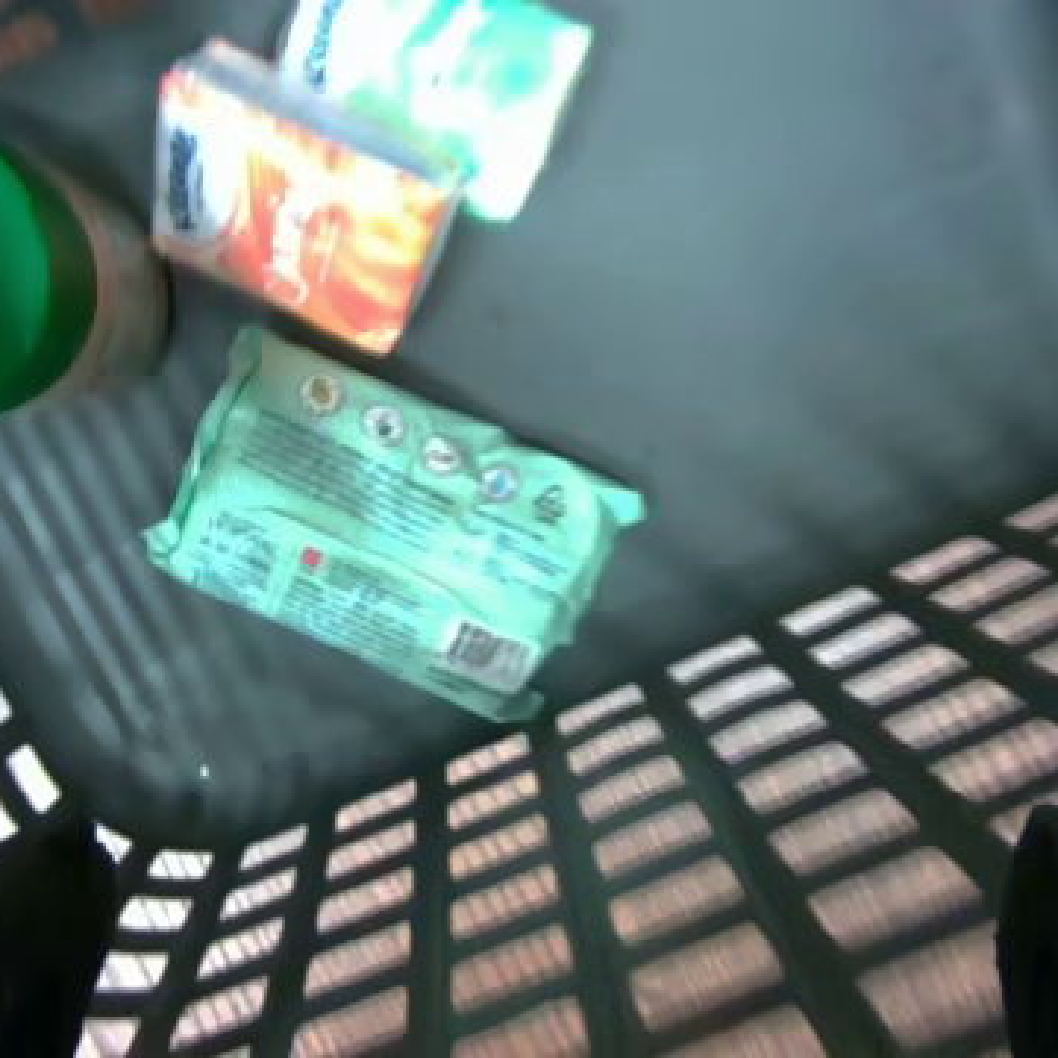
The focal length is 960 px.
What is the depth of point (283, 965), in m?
0.228
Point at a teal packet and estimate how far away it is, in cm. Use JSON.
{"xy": [374, 524], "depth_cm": 27.2}
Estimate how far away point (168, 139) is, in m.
0.245
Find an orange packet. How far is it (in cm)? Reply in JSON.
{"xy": [304, 210], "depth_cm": 24.7}
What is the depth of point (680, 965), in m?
0.174
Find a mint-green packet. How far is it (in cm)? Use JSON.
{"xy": [459, 69], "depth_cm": 25.4}
